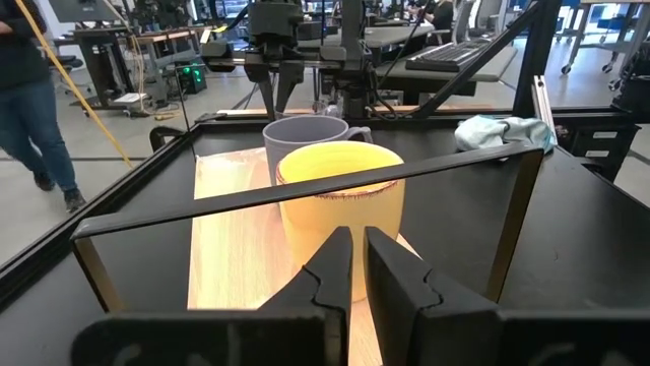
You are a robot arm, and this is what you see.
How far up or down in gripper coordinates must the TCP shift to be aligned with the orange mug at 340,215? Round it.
3 cm down
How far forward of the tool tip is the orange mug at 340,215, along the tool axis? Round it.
8 cm
